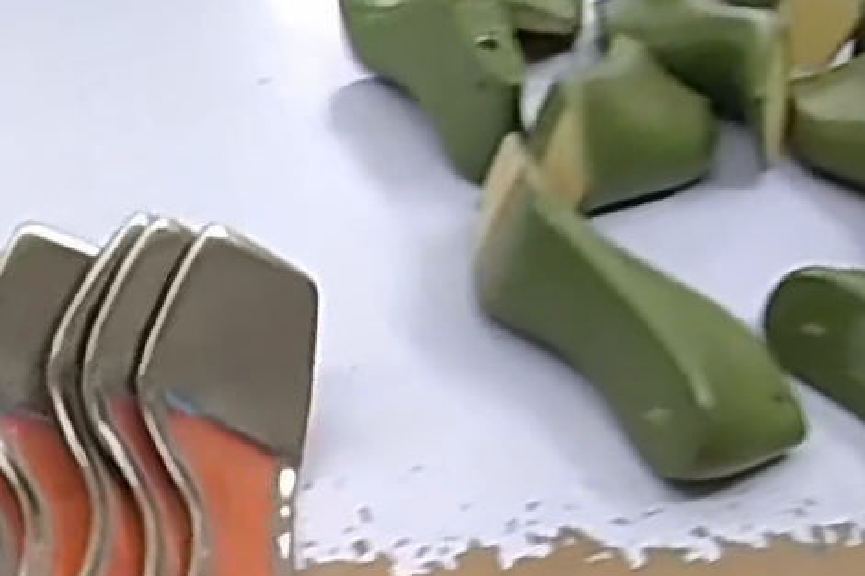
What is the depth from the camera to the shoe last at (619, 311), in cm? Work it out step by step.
Edges: (486, 180), (785, 458)
Physical size parallel to the image plane ≈ 19.0 cm
Size in the image = sqrt((785 - 486)^2 + (458 - 180)^2) = 408 px
Focal length ≈ 1240 px
Depth = focal length * physical size / size in the image = 1240 * 19.0 / 408 = 57.7 cm
